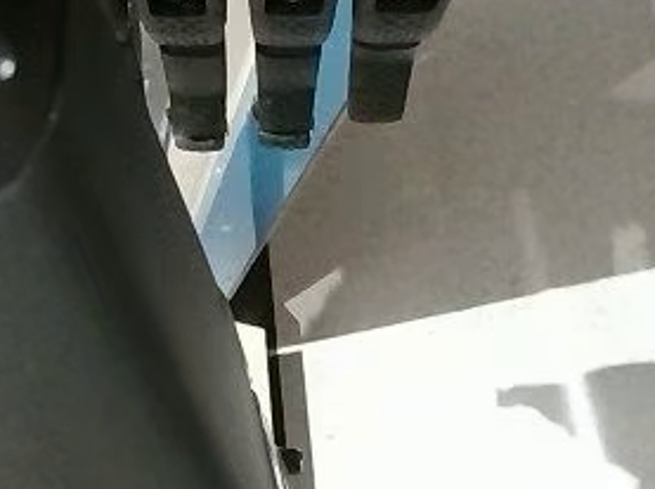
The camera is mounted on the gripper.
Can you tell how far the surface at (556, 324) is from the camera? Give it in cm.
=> ~67.9 centimetres.
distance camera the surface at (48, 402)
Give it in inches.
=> ~2.3 inches.
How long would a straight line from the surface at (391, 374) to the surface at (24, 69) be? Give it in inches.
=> ~28.6 inches.
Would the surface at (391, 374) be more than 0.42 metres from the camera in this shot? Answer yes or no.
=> Yes.
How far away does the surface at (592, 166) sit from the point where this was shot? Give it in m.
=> ~0.698 metres.
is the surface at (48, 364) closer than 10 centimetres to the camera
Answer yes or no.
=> Yes.
